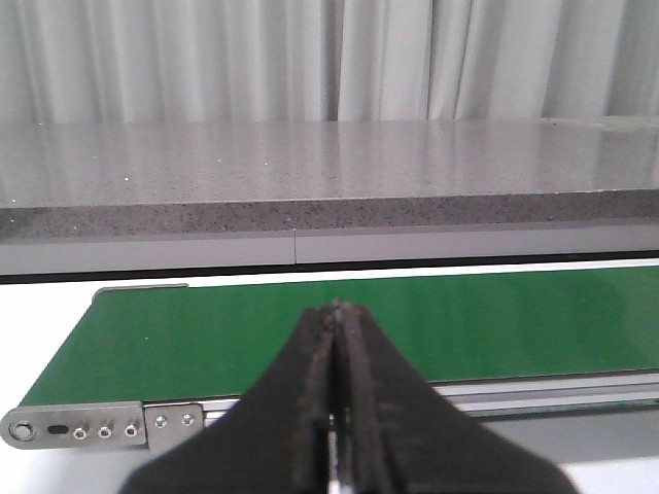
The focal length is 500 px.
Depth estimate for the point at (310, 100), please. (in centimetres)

113.9 centimetres.

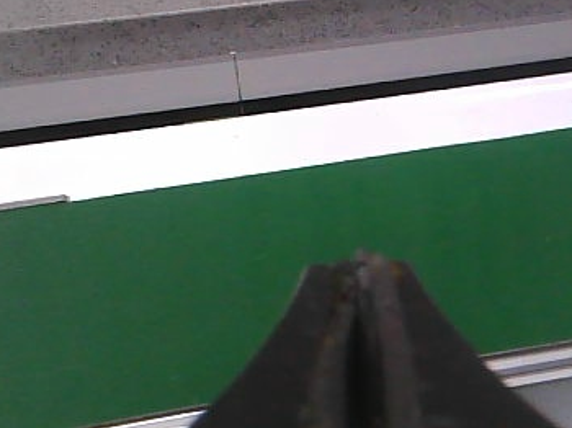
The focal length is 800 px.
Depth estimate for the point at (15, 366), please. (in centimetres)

36.9 centimetres.

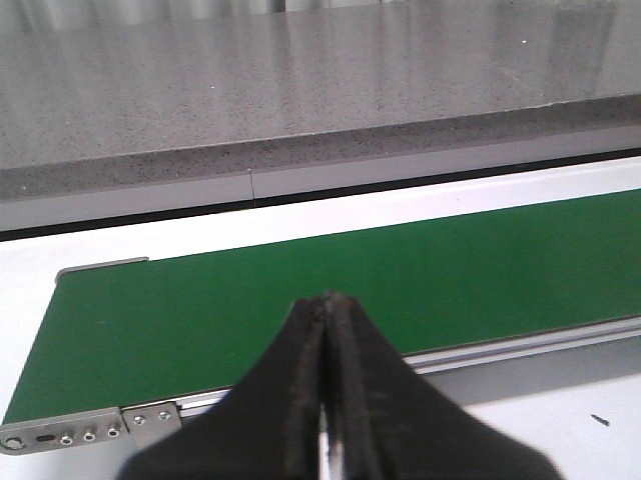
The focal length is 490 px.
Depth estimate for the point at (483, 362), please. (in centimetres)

35.7 centimetres.

